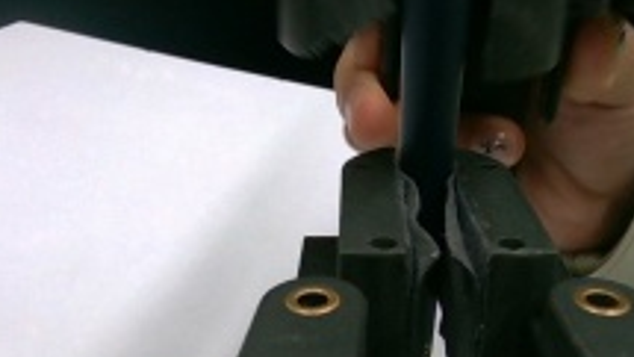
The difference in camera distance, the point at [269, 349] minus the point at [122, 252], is -11 in.
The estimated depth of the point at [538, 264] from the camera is 3 in.
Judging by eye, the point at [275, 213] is 15 in from the camera.
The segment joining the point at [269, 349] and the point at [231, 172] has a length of 14 in.
